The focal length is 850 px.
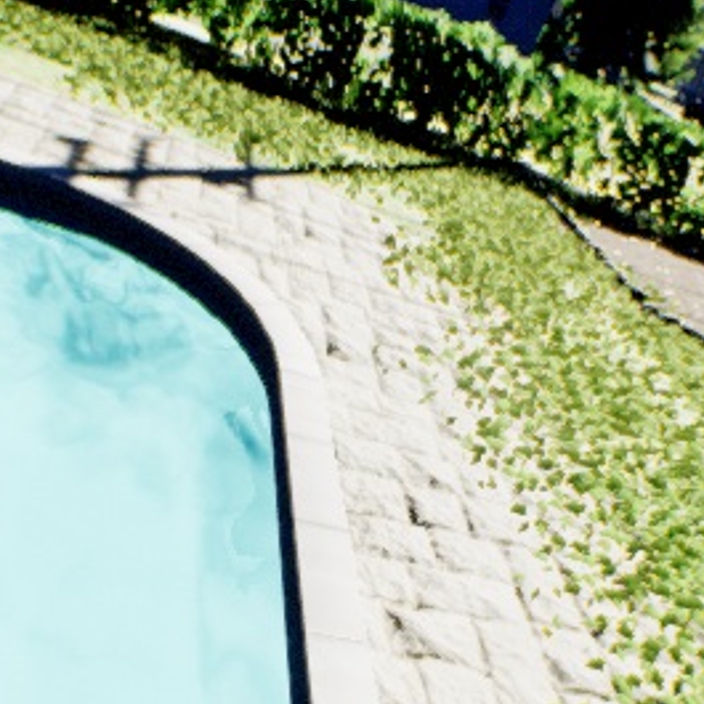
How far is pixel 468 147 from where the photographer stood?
51.4 ft

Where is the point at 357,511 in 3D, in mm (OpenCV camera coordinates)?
(28, 931, 4758)

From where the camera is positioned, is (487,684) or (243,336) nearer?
(487,684)

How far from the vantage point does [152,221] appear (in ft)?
24.3

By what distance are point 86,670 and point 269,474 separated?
2.57 metres

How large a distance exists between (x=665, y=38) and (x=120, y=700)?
40.0m

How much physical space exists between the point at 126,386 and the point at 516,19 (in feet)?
139

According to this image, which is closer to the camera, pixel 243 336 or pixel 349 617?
pixel 349 617

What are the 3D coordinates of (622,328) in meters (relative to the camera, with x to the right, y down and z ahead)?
(3.14, -0.20, 10.08)

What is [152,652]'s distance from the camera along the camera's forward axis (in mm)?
6987

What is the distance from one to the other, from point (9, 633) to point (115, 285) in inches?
123

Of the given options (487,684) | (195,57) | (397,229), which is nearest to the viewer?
(487,684)

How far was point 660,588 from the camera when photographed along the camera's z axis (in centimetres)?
513

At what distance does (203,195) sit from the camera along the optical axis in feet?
28.3

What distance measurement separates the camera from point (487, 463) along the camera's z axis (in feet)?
19.2

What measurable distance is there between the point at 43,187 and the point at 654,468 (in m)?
5.63

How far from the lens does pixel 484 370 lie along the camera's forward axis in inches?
286

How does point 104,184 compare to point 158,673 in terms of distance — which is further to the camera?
point 104,184

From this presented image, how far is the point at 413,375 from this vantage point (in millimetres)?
6711

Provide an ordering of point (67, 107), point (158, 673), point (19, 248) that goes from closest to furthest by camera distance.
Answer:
point (158, 673), point (19, 248), point (67, 107)

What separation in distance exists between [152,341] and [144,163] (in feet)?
6.79

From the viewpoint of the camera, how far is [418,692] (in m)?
3.64

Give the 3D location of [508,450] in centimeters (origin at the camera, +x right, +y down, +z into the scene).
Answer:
(114, 75, 618)
